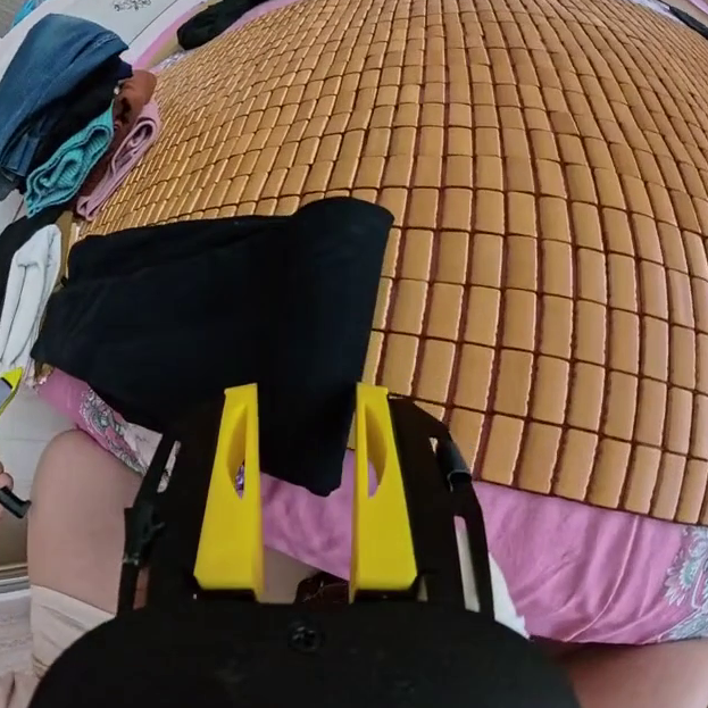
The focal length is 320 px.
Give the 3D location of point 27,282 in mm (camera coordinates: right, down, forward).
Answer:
(-577, -152, 374)

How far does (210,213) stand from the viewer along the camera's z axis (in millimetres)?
329

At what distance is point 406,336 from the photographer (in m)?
0.226

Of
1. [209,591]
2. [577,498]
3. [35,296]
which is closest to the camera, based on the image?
[209,591]

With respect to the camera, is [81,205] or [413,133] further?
[81,205]

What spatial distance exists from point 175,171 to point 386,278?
40.1cm

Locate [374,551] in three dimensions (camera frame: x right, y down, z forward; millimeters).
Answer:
(6, 42, 61)

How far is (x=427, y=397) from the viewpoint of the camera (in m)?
0.210

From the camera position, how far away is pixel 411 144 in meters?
0.269

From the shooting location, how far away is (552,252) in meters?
0.207

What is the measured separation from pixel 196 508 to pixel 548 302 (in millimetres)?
230

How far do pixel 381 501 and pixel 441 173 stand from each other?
0.270m

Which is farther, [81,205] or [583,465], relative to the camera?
[81,205]

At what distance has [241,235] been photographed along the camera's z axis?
255 mm

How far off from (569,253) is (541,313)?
0.178ft

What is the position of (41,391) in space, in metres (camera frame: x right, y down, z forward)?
(-0.653, 0.062, 0.458)

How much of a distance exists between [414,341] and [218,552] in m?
0.189

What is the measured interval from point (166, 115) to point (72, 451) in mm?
677

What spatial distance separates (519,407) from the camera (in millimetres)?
191

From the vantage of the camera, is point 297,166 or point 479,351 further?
point 297,166

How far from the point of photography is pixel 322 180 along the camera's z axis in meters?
0.285

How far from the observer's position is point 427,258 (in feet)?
0.773

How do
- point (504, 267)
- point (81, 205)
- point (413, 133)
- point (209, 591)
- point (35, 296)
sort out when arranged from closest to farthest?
point (209, 591) < point (504, 267) < point (413, 133) < point (35, 296) < point (81, 205)
